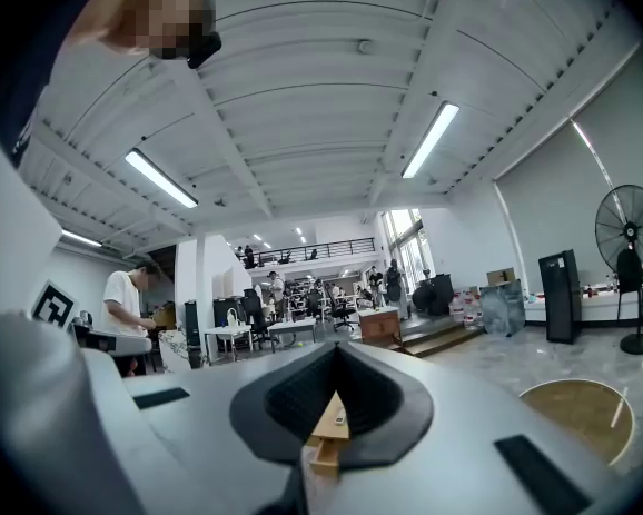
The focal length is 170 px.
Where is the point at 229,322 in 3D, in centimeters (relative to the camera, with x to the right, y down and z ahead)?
(-159.7, 109.8, 265.6)

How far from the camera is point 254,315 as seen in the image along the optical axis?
9.763ft

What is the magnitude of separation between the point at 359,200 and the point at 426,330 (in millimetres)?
2710

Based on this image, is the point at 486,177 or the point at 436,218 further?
the point at 436,218

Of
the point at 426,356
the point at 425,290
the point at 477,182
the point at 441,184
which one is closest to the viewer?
the point at 426,356

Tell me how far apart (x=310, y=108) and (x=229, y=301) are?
329.8cm

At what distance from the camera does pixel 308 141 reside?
5.831 ft

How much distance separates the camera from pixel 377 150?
196.2 cm

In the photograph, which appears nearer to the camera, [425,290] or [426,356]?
[426,356]

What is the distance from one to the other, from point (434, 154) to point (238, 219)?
356.5 cm

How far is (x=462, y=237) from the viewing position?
2933 millimetres

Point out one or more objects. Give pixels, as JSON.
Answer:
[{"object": "drawer", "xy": [324, 449]}]

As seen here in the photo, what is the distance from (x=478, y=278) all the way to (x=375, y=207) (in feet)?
8.468

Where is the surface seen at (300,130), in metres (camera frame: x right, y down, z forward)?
(-0.249, -1.387, 1.610)

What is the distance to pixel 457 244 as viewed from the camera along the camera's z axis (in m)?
3.098

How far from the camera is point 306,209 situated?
3.085 metres

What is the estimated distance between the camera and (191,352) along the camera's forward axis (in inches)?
106.28

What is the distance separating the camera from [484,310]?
198.2 centimetres
